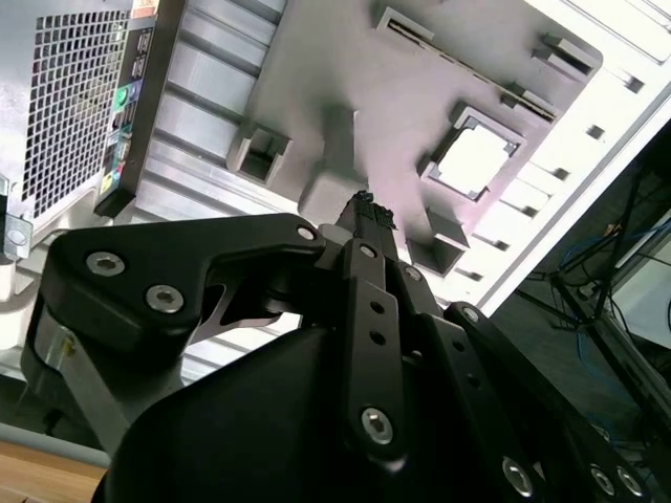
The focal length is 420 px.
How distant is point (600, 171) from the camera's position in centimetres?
34.5

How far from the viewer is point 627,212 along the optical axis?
3.857ft

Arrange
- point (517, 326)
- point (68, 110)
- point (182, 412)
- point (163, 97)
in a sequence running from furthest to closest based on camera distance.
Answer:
point (517, 326)
point (163, 97)
point (68, 110)
point (182, 412)

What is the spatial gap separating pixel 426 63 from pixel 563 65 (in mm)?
90

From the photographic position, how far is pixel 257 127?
0.320 metres

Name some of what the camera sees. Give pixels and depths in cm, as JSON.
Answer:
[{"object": "fixture", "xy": [347, 63], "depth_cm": 30.0}]

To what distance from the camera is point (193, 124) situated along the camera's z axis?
1.088ft

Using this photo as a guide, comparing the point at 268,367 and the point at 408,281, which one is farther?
the point at 408,281

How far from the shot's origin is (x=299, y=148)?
0.335 metres

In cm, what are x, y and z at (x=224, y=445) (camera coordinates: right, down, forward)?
(-1.5, 2.7, 5.7)

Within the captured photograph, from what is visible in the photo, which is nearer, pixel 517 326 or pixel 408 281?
pixel 408 281

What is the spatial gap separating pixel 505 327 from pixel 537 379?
5.124 feet

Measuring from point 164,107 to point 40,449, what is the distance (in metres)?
0.775

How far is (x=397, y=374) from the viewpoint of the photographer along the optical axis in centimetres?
7.7

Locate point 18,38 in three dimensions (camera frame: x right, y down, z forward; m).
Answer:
(-0.122, -0.082, 0.160)

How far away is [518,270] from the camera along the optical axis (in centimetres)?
40.0

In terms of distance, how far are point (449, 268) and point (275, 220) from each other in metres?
0.260

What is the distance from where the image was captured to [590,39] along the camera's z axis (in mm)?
291
